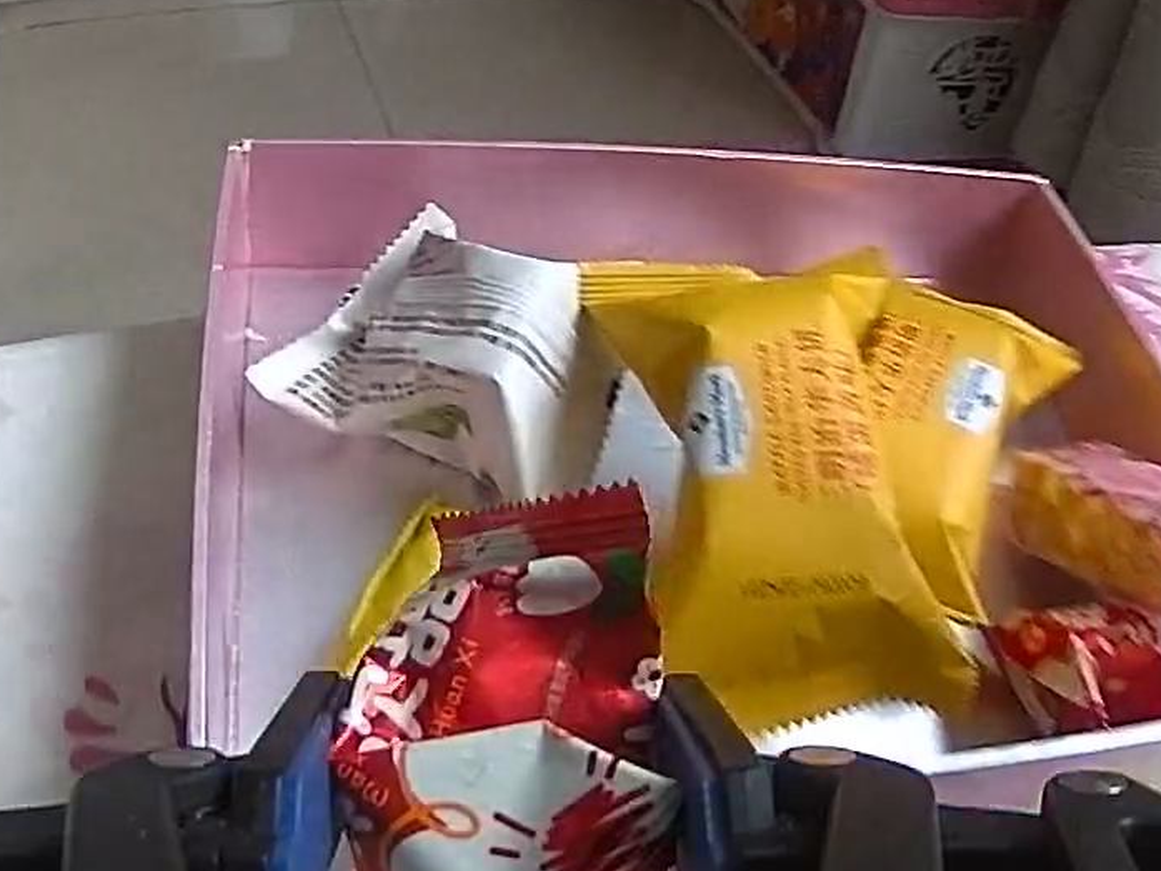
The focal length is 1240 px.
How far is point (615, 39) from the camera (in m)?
1.14
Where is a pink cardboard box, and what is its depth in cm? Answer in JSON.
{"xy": [302, 515], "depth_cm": 29.9}
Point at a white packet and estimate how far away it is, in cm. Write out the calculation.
Location: (458, 357)
Edges: (404, 446), (491, 248)
Size in pixels = √((491 − 404)² + (446 − 248)²) = 216 px
Physical size ≈ 5.2 cm
Distance = focal length × physical size / size in pixels = 1240 × 5.2 / 216 = 29.9 cm
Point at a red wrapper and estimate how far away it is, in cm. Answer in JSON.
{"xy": [1096, 665], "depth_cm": 25.3}
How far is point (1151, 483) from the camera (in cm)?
27.0
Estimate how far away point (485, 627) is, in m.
0.15
